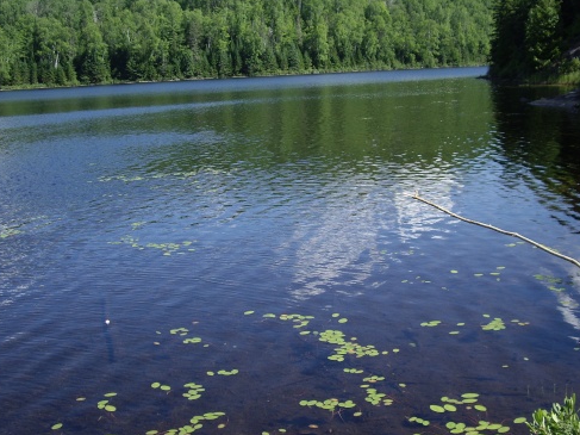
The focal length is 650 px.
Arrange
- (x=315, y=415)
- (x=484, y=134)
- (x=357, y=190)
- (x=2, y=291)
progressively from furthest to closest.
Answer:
(x=484, y=134) → (x=357, y=190) → (x=2, y=291) → (x=315, y=415)

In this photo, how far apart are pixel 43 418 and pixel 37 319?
513 centimetres

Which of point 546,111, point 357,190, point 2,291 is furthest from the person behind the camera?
point 546,111

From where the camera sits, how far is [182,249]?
21265mm

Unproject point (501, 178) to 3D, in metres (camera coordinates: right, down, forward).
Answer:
(10.10, -1.87, 30.81)

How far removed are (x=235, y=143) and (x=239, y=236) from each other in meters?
27.3

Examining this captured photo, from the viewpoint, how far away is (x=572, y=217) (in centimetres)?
2244

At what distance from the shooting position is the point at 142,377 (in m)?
12.7

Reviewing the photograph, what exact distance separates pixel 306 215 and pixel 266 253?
5.05m

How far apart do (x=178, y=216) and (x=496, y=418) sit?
1780cm

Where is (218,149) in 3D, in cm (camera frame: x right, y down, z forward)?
(-503, -479, 4608)

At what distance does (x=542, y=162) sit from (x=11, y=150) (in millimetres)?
39070

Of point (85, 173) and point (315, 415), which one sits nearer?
point (315, 415)

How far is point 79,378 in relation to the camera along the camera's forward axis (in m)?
12.9

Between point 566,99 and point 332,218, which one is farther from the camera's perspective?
point 566,99

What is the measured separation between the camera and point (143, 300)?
1691 centimetres

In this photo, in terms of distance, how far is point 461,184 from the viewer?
29.7 metres

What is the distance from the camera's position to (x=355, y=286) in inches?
666

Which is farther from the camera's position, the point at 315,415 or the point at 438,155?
the point at 438,155

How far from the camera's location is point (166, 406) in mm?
11502

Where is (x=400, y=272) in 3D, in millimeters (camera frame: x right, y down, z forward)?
(3023, 1493, 17750)

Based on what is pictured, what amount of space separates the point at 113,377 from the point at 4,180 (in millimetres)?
28445

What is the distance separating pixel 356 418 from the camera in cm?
1068
